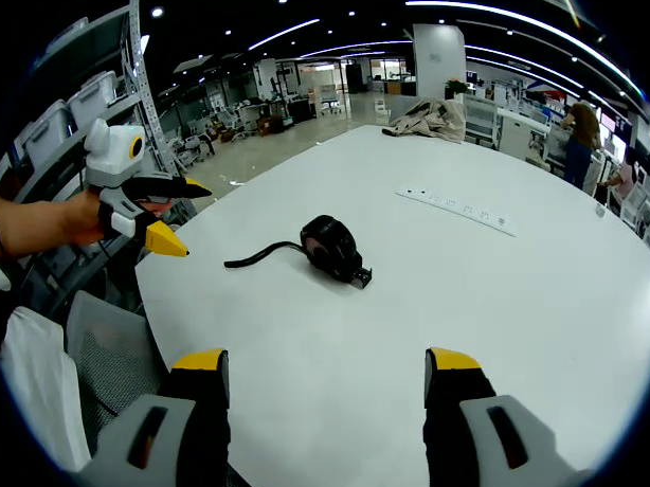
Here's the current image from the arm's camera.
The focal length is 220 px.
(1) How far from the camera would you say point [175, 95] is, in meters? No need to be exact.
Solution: 3.89 meters
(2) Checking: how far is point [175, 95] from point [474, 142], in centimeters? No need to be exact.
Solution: 660 centimeters
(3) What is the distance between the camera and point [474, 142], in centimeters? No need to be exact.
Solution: 224 centimeters
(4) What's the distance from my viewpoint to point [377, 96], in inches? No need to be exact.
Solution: 195 inches
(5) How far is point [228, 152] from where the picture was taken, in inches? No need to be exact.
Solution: 151 inches
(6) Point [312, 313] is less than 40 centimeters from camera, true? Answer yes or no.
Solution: yes
